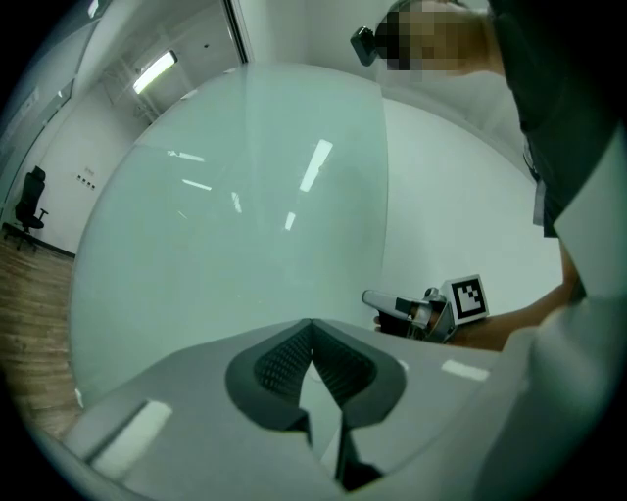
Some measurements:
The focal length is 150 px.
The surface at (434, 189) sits 40.8 cm from the camera.
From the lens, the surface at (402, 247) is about 39.6 cm away.
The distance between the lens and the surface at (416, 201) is 40.8 cm.
